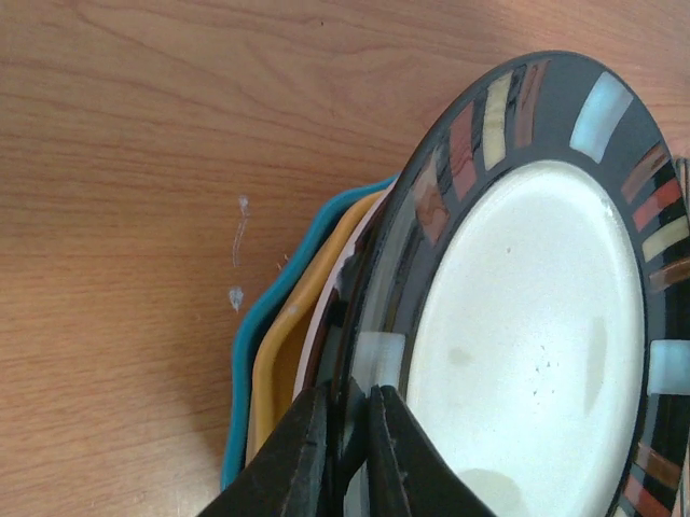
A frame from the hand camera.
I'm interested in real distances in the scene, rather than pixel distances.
### How distant is pixel (275,177) from pixel (589,123)?
116 millimeters.

### For pixel (591,321) and pixel (272,407), which is farther from the camera?
Pixel (591,321).

### Distance between pixel (215,376) and pixel (591,321) please
157 millimeters.

### Under 100 millimeters from the camera, pixel (589,123)? (yes/no)
No.

### Pixel (275,177): more than 200 millimeters from the lens or not? (yes/no)
No.

